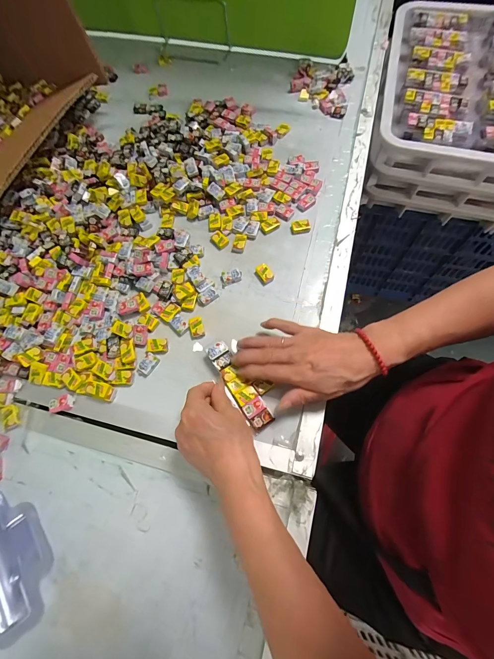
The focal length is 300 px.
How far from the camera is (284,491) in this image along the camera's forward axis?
0.33m

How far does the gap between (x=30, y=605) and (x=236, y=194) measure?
1.818 feet

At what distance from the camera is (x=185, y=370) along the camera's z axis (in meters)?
0.38

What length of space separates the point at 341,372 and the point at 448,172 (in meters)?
0.58

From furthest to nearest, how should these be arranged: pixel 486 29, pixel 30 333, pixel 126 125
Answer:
1. pixel 486 29
2. pixel 126 125
3. pixel 30 333

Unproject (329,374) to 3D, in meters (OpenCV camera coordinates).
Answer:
(0.087, 0.048, 0.320)

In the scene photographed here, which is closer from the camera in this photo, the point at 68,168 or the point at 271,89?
the point at 68,168

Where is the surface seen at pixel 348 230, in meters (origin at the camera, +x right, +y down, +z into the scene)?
(0.150, -0.146, 0.449)

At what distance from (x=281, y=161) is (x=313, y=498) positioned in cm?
49.2

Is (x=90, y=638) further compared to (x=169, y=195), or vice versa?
(x=169, y=195)

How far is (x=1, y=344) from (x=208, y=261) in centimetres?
29.5

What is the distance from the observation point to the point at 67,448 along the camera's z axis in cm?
36.5

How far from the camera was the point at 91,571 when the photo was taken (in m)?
0.32

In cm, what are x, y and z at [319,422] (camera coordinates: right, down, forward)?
(8.4, 10.7, 35.1)

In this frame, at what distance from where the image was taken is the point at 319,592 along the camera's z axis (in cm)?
22.4

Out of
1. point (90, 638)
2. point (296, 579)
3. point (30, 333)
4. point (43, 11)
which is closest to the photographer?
point (296, 579)

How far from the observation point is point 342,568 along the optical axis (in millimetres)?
375

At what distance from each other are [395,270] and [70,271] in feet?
3.22

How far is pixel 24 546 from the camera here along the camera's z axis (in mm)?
324

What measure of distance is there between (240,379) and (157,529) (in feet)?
0.60

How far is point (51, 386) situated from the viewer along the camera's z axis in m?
0.38

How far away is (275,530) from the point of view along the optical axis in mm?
236

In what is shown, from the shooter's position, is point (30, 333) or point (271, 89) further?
point (271, 89)
